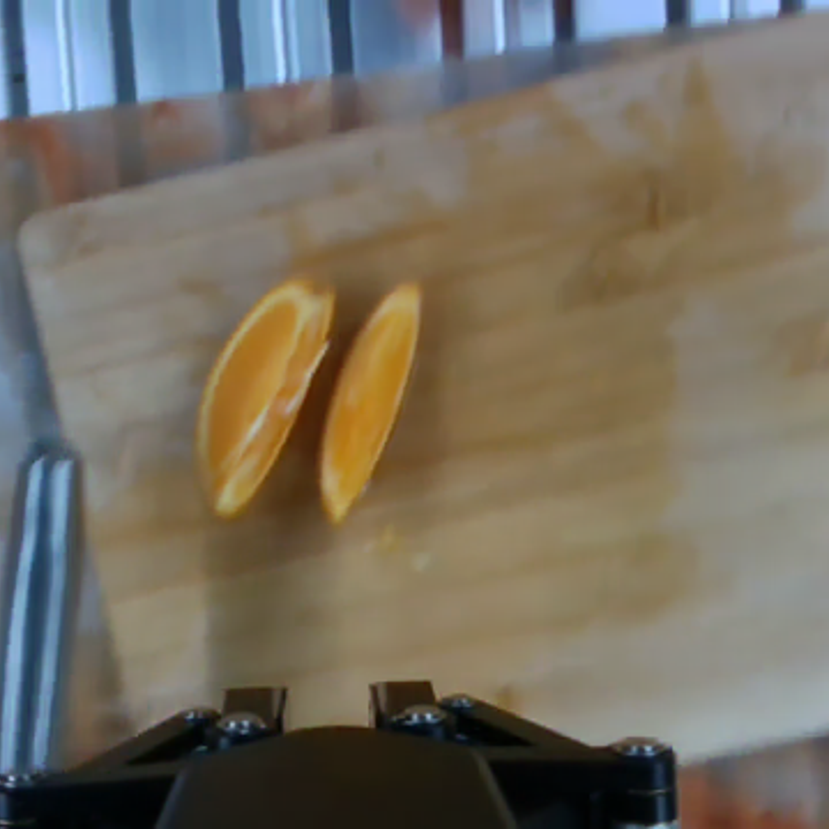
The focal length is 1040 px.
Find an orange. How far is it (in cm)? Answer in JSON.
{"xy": [272, 353], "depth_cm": 33.9}
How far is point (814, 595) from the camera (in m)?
0.359
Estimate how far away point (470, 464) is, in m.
0.363
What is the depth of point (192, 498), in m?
0.368
